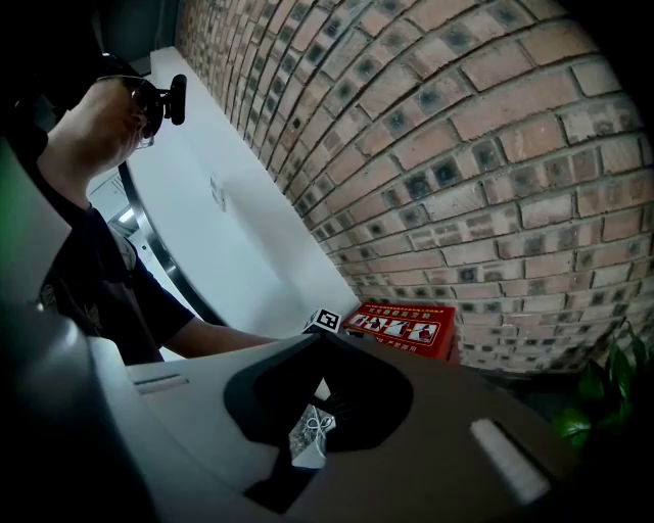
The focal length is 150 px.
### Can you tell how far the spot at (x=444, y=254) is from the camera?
about 31.4 centimetres

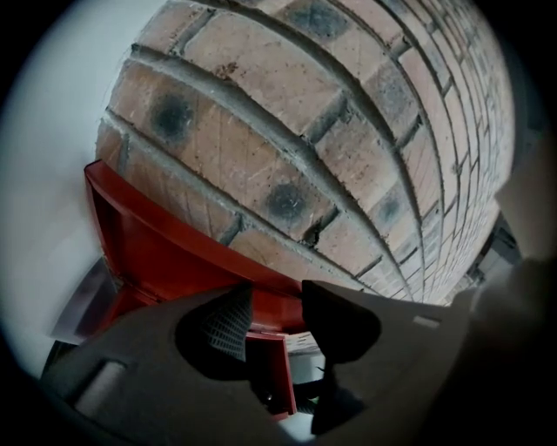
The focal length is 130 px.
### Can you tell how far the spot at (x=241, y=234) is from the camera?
about 11.8 centimetres

